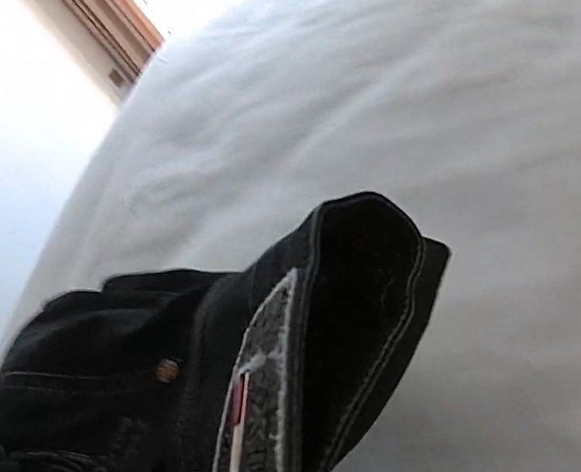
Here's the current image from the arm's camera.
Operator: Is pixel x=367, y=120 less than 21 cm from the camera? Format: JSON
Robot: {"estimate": false}
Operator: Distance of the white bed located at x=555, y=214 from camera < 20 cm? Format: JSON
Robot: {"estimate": false}
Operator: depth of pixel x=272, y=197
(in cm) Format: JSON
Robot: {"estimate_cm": 42.2}
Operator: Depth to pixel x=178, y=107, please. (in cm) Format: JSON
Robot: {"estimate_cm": 68.4}
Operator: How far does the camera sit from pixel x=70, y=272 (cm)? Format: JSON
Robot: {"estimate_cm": 49.9}
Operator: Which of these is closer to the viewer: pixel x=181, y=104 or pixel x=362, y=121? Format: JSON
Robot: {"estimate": "pixel x=362, y=121"}
